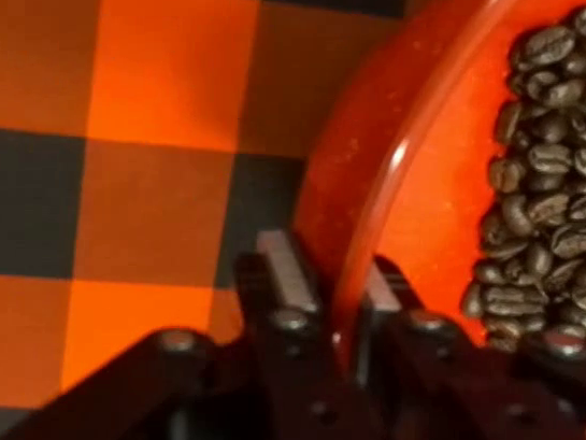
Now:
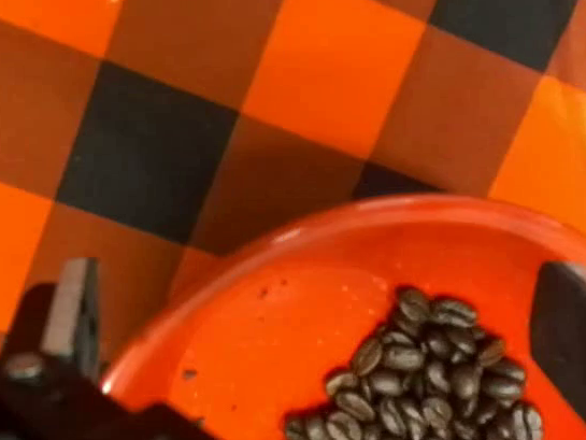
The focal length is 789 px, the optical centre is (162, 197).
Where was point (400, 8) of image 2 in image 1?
out of view
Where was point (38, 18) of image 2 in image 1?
out of view
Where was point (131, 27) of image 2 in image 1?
out of view
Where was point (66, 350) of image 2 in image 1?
on the gripper
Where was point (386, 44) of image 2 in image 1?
out of view
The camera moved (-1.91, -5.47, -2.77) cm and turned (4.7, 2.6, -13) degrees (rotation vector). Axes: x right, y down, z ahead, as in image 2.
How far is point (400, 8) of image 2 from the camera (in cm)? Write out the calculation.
Match in image 1: out of view, so can't triangulate
Estimated depth ≈ 21.4 cm
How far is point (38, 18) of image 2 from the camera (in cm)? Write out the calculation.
Match in image 1: out of view, so can't triangulate
Estimated depth ≈ 20.0 cm
